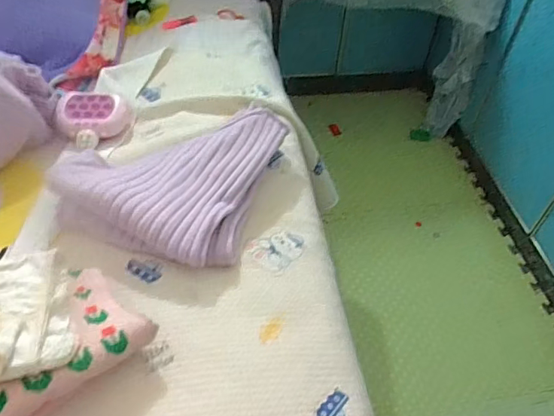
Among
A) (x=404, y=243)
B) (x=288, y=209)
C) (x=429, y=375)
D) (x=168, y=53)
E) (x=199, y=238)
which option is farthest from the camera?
(x=404, y=243)

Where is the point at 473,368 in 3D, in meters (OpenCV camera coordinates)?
(0.451, 0.370, 1.127)

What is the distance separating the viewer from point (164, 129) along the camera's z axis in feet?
2.72

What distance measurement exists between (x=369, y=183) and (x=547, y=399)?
67.5cm

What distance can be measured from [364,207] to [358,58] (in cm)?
48.5

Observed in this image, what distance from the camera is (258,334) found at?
0.60 metres

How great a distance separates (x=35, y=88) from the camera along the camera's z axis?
2.450 ft

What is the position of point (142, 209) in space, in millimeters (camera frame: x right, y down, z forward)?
(-175, 2, 639)

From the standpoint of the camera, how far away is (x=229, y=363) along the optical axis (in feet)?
1.90

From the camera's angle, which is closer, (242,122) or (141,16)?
(242,122)

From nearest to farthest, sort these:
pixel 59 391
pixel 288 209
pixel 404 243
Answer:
pixel 59 391
pixel 288 209
pixel 404 243

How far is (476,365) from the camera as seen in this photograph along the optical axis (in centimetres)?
112.8

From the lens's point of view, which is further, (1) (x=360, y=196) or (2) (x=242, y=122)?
(1) (x=360, y=196)

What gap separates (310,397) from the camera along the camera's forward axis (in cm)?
57.1

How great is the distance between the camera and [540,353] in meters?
1.12

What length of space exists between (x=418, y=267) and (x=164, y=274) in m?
0.81

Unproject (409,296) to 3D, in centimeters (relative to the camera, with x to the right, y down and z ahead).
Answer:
(33.1, 22.2, 122.9)

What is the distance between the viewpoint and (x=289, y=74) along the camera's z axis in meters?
1.56

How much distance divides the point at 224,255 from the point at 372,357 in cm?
62.1

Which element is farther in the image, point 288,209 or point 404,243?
point 404,243

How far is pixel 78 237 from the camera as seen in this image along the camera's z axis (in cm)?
66.7

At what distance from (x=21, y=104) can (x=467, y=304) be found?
3.460 ft

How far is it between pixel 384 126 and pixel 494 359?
0.73m
